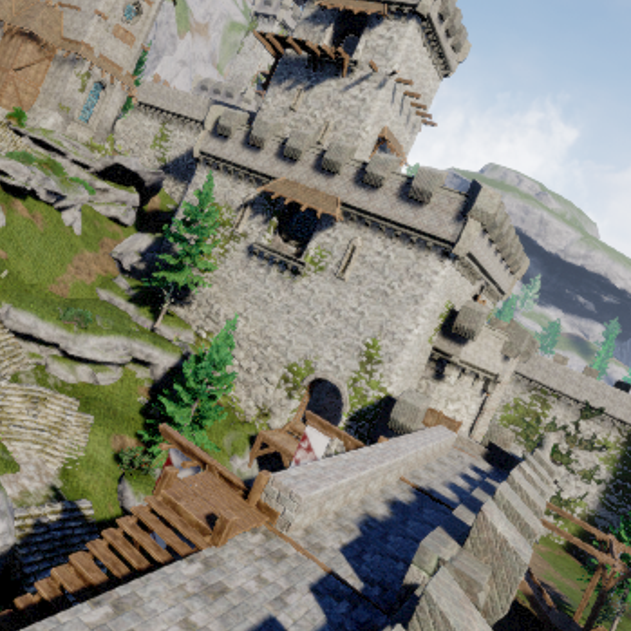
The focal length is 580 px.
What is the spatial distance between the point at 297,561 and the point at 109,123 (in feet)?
148

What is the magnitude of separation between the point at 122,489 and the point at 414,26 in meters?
36.7

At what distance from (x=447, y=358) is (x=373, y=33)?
2471cm

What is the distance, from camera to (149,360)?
33091 mm

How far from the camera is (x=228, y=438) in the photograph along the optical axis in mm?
34228

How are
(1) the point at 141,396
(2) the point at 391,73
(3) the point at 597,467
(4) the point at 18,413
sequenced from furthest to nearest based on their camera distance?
(3) the point at 597,467, (2) the point at 391,73, (1) the point at 141,396, (4) the point at 18,413

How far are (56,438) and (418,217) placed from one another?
2269cm

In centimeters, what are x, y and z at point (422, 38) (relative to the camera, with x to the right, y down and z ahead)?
(800, -2120, 4331)

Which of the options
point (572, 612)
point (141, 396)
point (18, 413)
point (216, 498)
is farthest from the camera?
point (572, 612)

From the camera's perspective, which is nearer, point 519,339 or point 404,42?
point 519,339

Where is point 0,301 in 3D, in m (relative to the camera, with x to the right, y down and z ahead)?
(-17.12, -0.80, 29.57)

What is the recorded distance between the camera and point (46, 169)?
1479 inches

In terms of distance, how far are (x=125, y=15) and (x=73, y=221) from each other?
64.9ft

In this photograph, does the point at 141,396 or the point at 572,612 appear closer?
the point at 141,396

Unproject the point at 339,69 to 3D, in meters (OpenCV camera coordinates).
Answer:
(1.73, -19.09, 43.34)

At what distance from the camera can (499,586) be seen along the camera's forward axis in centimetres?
1365

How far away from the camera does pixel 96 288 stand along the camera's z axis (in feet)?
125

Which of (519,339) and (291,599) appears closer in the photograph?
(291,599)

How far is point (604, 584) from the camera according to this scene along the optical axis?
36.3 metres

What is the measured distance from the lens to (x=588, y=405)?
62398mm

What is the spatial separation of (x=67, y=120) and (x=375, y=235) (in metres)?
27.9

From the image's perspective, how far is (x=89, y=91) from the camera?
44825 millimetres

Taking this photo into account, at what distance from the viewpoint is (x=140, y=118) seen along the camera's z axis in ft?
201
